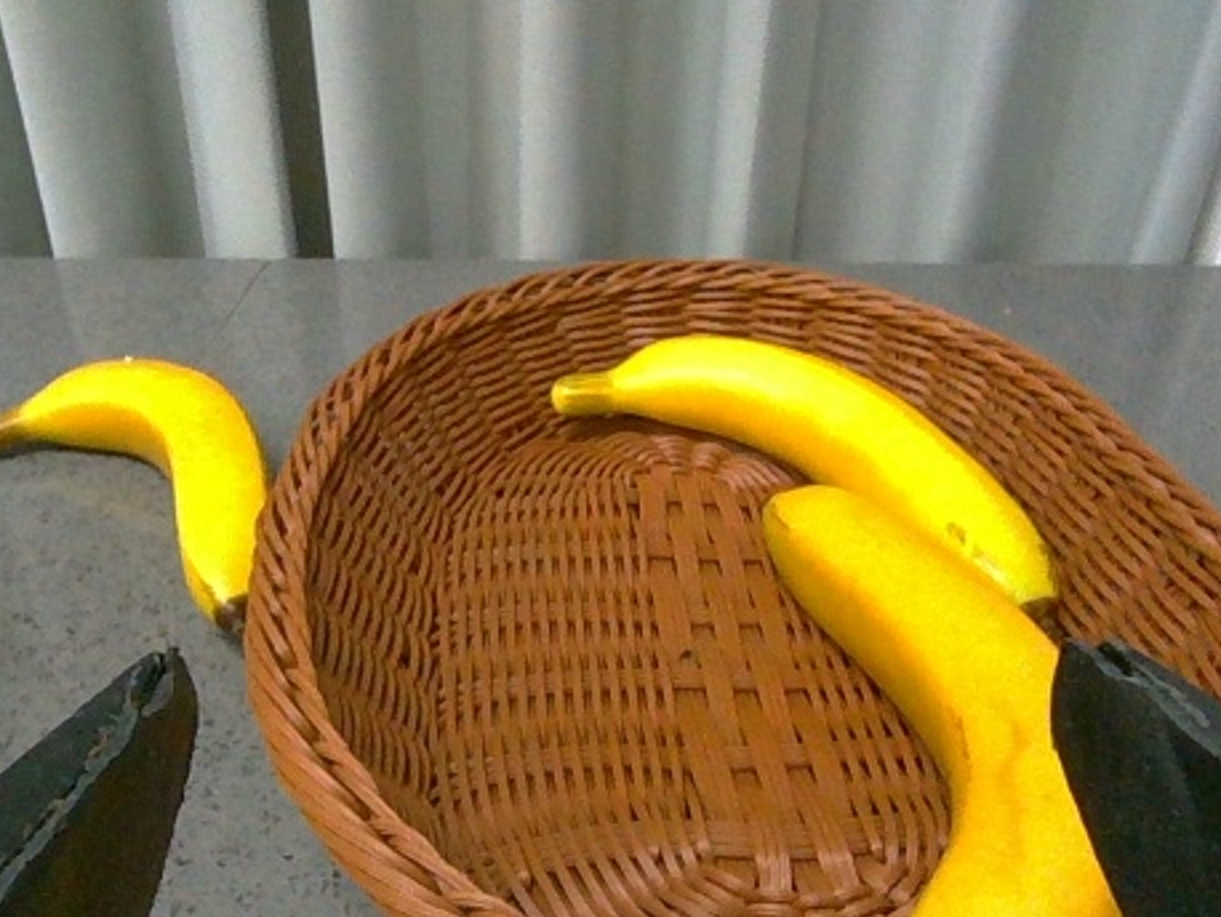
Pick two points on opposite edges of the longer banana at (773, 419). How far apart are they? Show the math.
Real size ≈ 15.9 cm
Endpoints: (626, 357), (1037, 530)
Apparent size = √((1037 − 626)² + (530 − 357)²) = 446 px
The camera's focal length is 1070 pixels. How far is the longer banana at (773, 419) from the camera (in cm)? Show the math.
Depth = focal length × real size ÷ apparent size = 1070 × 15.9 ÷ 446 = 38.1 cm
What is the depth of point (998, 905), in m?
0.20
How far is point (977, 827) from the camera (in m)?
0.22
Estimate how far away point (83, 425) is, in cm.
42.8
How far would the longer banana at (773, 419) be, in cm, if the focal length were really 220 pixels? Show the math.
Depth = focal length × real size ÷ apparent size = 220 × 15.9 ÷ 446 = 7.8 cm
